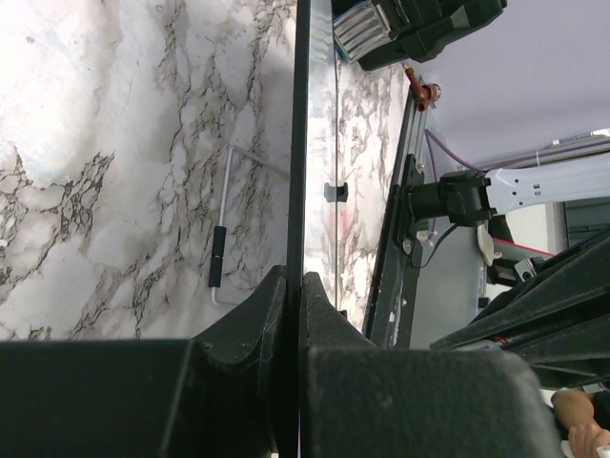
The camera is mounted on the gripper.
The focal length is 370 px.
Camera-wise, the surface at (448, 324) or the surface at (355, 244), which is closer?

the surface at (355, 244)

Camera-wise, the surface at (531, 113) or the surface at (575, 296), which is closer?

the surface at (575, 296)

Camera-wise, the surface at (70, 204) or the surface at (418, 325), which is closer?

the surface at (70, 204)

How far away from the viewer does the surface at (331, 318) sit? I need it in m.

0.100 m

Straight-line distance, the surface at (355, 244) to the surface at (531, 113)? I need it in m.

0.600 m

